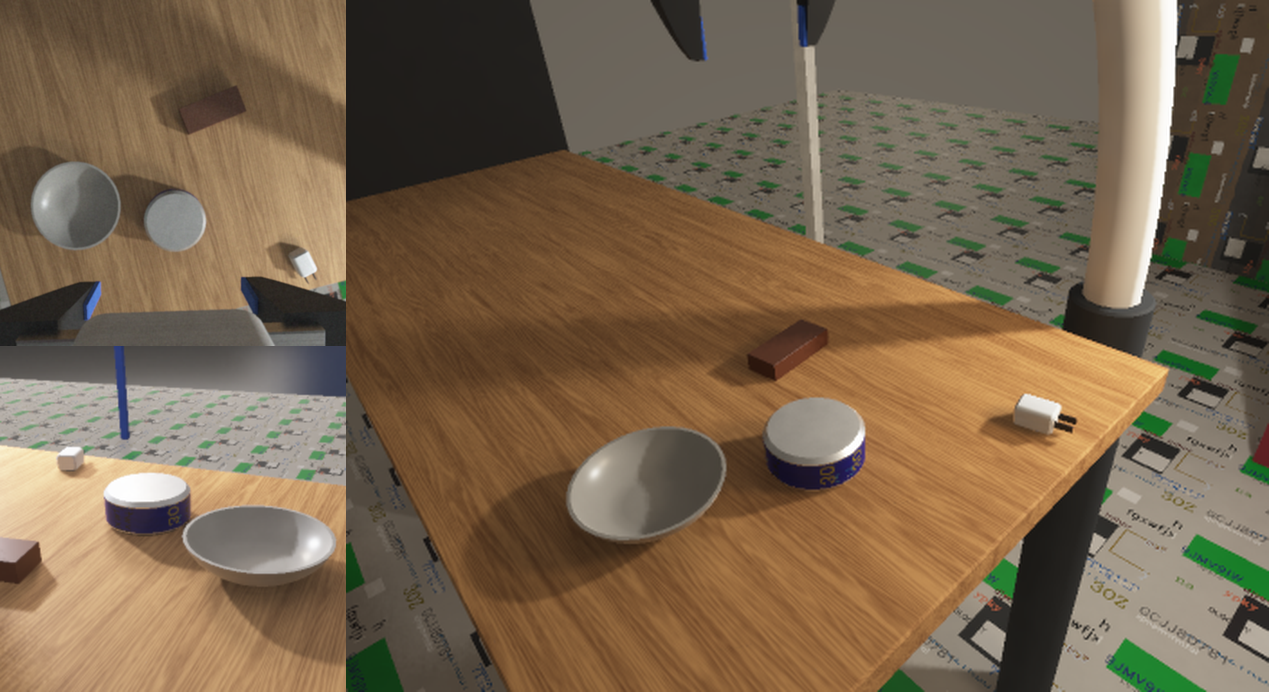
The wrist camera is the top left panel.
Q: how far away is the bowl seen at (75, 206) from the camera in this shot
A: Around 45.7 centimetres.
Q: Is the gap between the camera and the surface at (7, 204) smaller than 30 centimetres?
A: No.
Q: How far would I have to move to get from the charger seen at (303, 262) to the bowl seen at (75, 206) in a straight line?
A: Roughly 33.6 centimetres.
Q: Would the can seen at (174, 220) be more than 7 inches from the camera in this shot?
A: Yes.
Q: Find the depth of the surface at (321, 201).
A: 46.4 centimetres, roughly.
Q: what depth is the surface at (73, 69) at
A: The surface at (73, 69) sits about 44.9 centimetres away.
